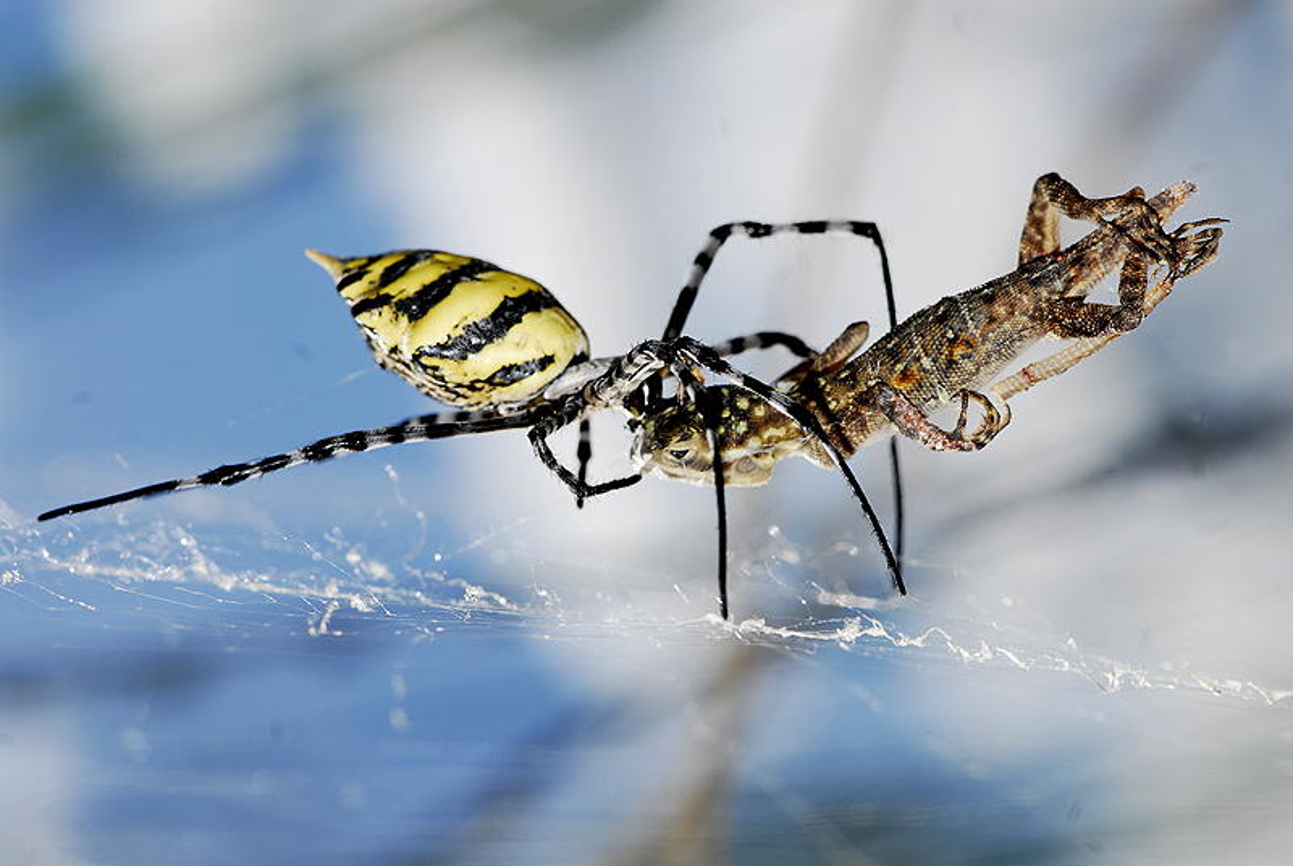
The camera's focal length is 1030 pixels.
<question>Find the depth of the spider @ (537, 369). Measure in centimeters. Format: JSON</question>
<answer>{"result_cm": 5.3}</answer>
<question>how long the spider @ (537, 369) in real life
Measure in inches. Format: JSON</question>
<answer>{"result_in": 1.8}</answer>
